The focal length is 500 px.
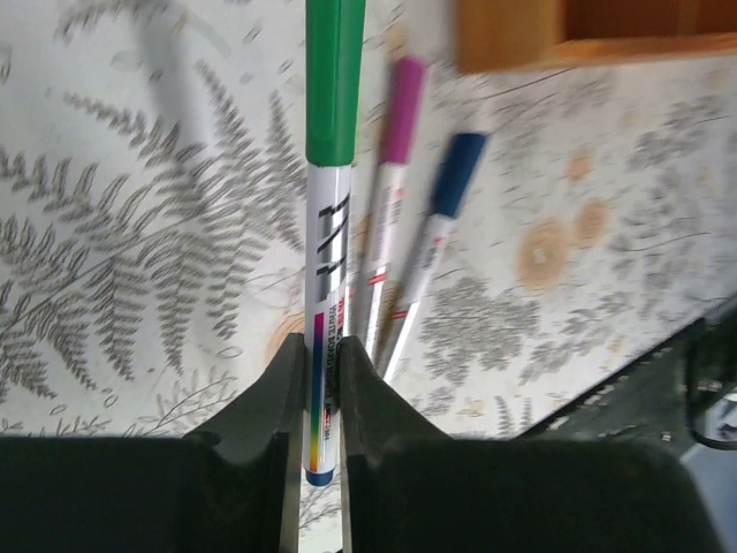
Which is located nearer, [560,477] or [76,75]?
[560,477]

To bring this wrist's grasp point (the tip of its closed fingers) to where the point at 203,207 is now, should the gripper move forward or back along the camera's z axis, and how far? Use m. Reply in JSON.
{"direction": "forward", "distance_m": 0.026}

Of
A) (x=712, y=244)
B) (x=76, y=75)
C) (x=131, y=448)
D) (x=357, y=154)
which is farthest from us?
(x=712, y=244)

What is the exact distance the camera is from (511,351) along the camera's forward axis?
0.947 feet

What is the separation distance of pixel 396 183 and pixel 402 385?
0.333 ft

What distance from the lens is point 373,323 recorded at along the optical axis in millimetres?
220

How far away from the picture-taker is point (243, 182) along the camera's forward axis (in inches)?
7.12

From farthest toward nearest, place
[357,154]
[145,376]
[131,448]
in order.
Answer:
[357,154], [145,376], [131,448]

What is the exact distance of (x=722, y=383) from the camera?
422mm

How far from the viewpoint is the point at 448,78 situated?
220 millimetres

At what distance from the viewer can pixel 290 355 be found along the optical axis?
12.1 centimetres

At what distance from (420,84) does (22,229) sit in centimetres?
15.5

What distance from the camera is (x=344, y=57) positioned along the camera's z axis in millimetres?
95

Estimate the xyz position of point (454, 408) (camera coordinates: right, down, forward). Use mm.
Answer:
(46, 72, 273)

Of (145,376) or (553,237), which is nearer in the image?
(145,376)

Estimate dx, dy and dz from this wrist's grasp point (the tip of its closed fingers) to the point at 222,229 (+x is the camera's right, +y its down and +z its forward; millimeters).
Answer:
(-40, -38, 32)

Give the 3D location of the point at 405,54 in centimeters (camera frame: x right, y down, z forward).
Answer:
(1.5, -9.1, 20.6)

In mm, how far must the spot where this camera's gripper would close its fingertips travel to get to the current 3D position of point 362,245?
75

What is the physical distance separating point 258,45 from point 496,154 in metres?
0.127

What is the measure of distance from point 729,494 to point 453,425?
42.7 centimetres

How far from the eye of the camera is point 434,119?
221mm

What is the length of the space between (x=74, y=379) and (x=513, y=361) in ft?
0.736

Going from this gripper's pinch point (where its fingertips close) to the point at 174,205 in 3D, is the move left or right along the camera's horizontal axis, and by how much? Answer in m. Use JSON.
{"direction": "left", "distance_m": 0.054}

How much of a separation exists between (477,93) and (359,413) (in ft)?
0.613

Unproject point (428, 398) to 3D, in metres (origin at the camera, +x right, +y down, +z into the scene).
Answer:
(0.031, 0.063, 0.261)

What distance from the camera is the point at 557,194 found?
27.8cm
